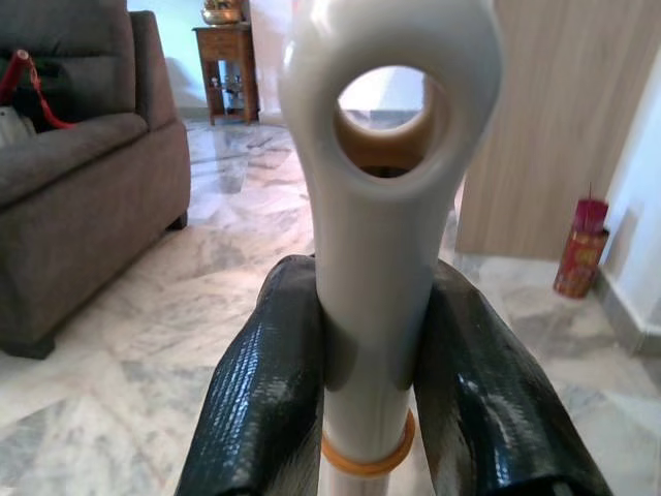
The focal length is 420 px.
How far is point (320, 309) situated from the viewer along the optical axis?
73mm

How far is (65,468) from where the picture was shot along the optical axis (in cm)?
89.8

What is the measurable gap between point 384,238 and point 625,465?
1.099 m

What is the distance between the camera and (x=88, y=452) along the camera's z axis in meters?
0.925

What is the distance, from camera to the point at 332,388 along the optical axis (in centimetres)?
8.6

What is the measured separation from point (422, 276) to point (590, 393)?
117.2 centimetres

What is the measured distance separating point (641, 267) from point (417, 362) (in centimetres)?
133.3

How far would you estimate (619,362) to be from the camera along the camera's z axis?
1100 mm

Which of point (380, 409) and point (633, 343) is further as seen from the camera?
point (633, 343)

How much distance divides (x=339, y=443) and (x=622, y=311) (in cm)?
137.0

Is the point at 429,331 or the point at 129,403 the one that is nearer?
the point at 429,331

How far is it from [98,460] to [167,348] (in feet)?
1.055

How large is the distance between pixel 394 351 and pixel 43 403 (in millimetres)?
1251

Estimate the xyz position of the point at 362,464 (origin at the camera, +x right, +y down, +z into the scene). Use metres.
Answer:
(0.007, 0.052, 0.100)

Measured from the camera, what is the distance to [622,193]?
50.23 inches

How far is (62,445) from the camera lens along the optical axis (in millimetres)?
940

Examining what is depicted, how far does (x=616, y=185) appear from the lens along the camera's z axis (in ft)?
4.328

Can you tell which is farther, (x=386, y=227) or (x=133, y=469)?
(x=133, y=469)

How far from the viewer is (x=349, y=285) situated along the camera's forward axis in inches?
2.69

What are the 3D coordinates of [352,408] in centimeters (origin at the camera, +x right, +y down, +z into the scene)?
(0.4, 3.4, 8.8)

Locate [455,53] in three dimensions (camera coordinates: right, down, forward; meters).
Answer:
(0.023, -0.037, 0.081)

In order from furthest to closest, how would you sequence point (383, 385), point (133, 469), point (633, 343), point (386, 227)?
point (633, 343) > point (133, 469) > point (383, 385) > point (386, 227)

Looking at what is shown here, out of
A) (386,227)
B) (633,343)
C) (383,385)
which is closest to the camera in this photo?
(386,227)
